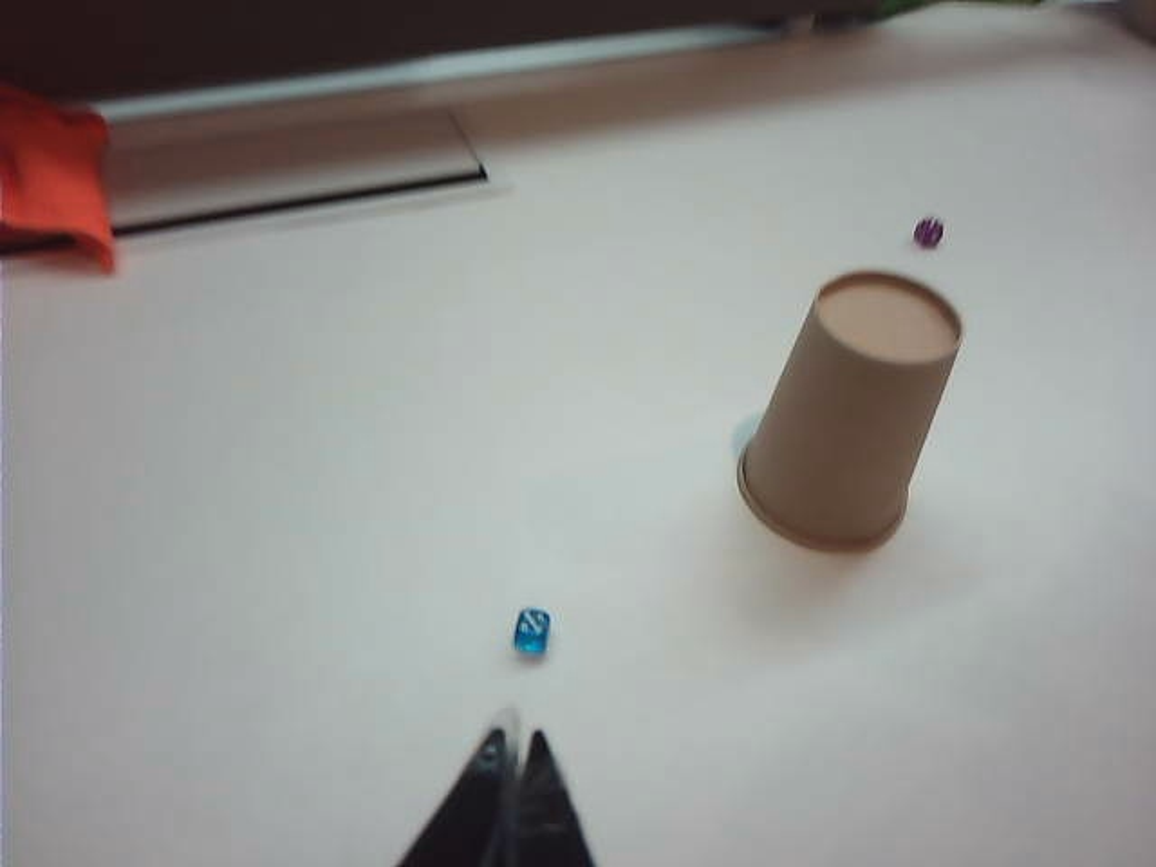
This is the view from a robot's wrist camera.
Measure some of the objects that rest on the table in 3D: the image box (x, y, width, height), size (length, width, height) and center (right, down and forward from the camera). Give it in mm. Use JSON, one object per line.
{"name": "brown paper cup", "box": [739, 271, 224, 280], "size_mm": [60, 60, 94], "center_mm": [108, -3, 320]}

